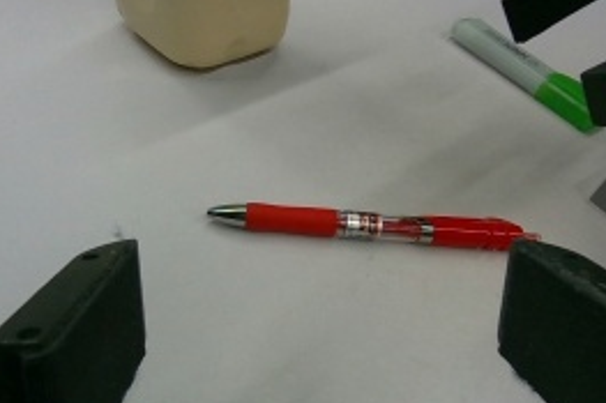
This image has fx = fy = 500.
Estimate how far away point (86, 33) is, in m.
0.298
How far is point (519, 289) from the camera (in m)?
0.092
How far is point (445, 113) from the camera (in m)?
0.299
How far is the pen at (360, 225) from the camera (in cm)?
23.0
